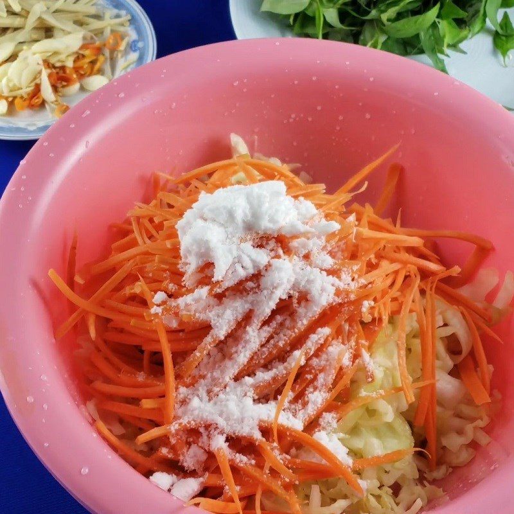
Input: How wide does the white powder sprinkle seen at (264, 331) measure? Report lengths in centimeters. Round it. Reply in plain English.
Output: That'd be about 8 centimetres.
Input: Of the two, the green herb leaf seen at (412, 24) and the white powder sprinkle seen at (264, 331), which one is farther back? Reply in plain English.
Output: It would be the green herb leaf.
